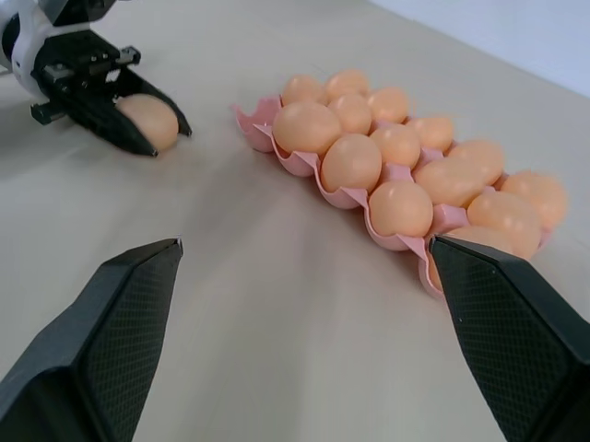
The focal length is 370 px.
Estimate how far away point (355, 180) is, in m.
0.244
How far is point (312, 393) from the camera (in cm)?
17.6
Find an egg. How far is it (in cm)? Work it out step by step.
Pixel: (351, 165)
Endpoints: (321, 163), (380, 162)
Apparent size = √((380 − 321)² + (163 − 162)²) = 59 px
Actual size ≈ 4.0 cm
Distance from the camera = focal length × actual size / apparent size = 370 × 4.0 / 59 = 25.1 cm
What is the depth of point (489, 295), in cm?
7.4
